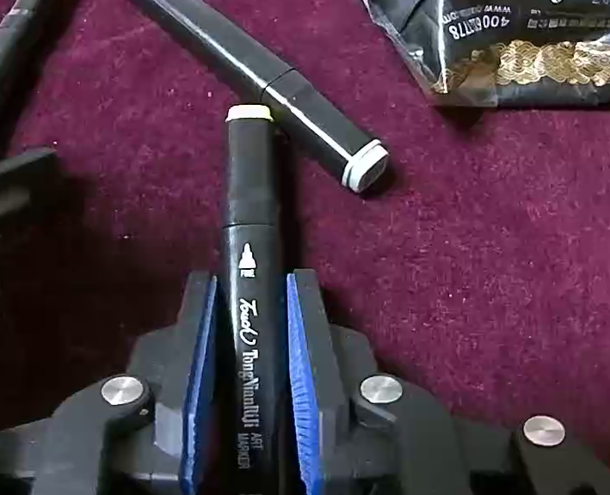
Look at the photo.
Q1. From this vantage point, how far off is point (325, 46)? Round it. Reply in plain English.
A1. 6 inches from the camera.

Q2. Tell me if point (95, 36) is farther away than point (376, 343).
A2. yes

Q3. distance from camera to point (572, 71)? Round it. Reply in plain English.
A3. 6 inches or so.

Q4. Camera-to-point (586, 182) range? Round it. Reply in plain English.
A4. Roughly 6 inches.

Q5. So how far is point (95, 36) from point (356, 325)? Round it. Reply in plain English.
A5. Roughly 5 inches in a straight line.

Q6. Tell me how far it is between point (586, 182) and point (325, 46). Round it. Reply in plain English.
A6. About 4 inches apart.

